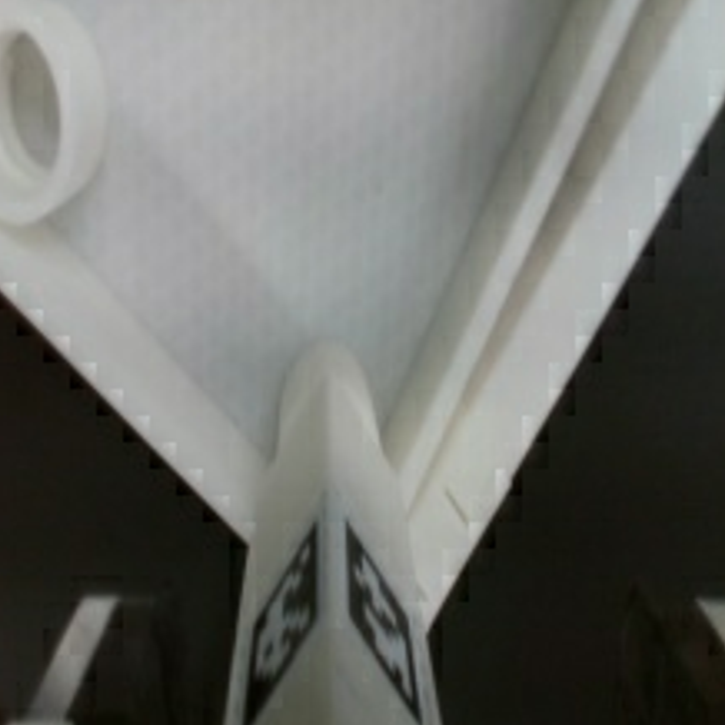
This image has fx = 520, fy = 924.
From where the camera stands, is the point at <497, 690> or the point at <34, 251> closer?
The point at <34, 251>.
Which is at a greater distance from the camera, the point at <21, 470> or the point at <91, 81>?
The point at <21, 470>.
Give me the range from the camera to the point at <567, 197>. Give it in centimeters. No need to be exact.
16 centimetres.
What's the distance to the point at <440, 490> from the camera position? Give it in centimeters. No need to be exact.
17 centimetres.
